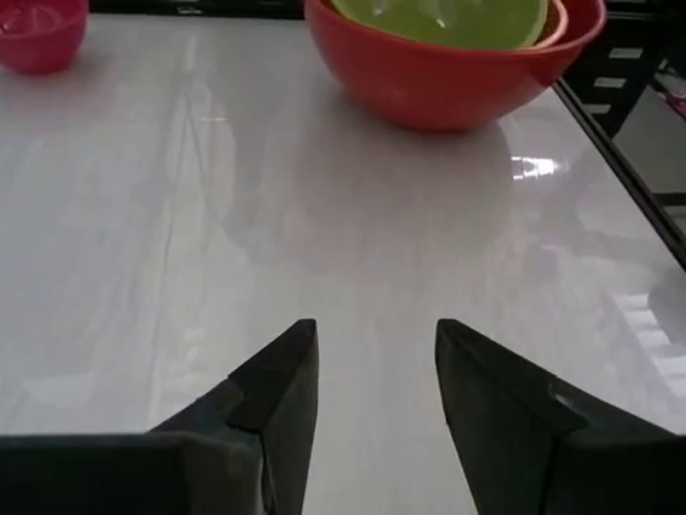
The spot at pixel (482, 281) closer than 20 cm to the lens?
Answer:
no
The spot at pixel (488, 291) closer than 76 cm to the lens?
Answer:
yes
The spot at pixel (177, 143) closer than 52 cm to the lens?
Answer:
yes
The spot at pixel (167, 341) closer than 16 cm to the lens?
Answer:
no
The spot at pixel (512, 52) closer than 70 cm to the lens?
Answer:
yes
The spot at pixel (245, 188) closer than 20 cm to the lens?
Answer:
no
